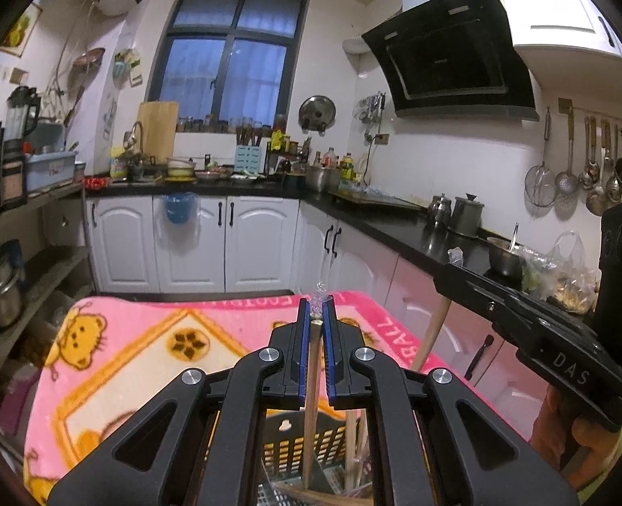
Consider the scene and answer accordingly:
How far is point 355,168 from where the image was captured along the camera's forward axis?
1.729m

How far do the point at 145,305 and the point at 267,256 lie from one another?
0.982m

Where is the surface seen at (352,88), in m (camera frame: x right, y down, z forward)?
(0.345, -1.373, 1.726)

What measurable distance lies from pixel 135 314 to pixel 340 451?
0.484 meters

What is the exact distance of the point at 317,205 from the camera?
1.165 meters

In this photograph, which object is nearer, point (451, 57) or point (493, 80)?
point (493, 80)

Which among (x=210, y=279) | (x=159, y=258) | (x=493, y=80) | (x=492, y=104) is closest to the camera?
(x=493, y=80)

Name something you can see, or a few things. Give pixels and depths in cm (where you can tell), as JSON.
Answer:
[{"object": "pink cartoon blanket", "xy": [152, 342], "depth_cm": 38.3}, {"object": "wooden chopstick", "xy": [312, 394]}, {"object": "black L-shaped counter", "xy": [393, 229], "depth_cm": 75.5}, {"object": "black perforated utensil basket", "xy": [296, 451], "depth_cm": 19.0}]

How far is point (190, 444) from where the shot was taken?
44 millimetres

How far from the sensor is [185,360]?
367 mm

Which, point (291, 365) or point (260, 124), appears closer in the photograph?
point (291, 365)

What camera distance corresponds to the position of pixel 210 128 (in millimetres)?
1542

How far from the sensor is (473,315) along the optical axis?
17.55 inches

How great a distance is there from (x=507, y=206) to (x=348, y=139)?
4.646 ft

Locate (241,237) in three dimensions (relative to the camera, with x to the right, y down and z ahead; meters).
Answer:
(-0.387, -0.088, 1.337)

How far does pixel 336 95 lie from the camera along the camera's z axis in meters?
1.713

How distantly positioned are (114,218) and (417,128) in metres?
1.776

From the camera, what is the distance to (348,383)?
0.224 feet
